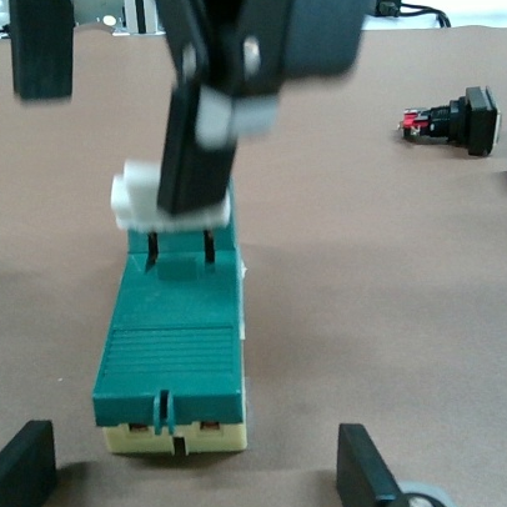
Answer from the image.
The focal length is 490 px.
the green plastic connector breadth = 4.2 centimetres
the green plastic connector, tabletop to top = 3.5 centimetres
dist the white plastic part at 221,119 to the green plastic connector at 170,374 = 7.4 centimetres
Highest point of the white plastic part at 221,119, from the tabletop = 9.6 centimetres
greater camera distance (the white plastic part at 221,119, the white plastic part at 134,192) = The white plastic part at 134,192
